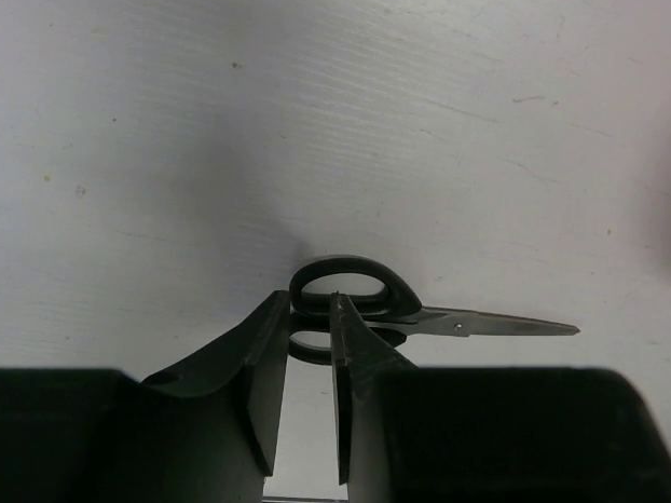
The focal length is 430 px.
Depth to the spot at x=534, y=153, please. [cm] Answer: approximately 16.3 cm
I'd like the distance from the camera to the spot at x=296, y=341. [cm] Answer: approximately 20.9 cm
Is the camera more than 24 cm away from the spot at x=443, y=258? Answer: nope
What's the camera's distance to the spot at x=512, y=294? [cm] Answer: approximately 20.8 cm
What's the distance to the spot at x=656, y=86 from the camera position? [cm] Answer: approximately 15.1 cm
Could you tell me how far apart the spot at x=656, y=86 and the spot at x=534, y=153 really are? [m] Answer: approximately 0.044 m
